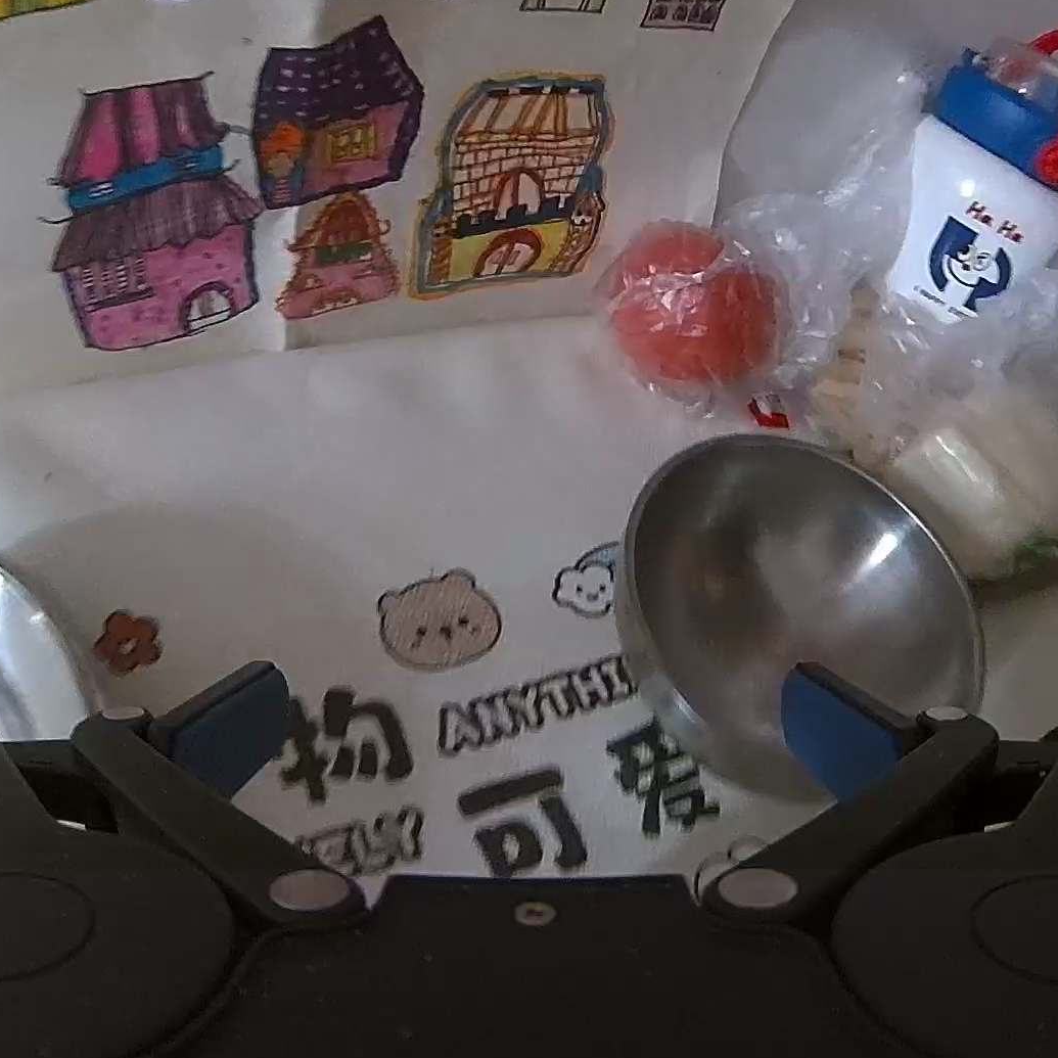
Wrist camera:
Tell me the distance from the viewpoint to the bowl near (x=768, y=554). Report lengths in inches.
9.4 in
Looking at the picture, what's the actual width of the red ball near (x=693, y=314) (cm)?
6.7 cm
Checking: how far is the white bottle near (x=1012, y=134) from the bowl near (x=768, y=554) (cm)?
23.4 cm
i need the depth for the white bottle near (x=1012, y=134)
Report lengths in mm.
271 mm
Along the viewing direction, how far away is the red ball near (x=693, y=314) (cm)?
28.4 cm
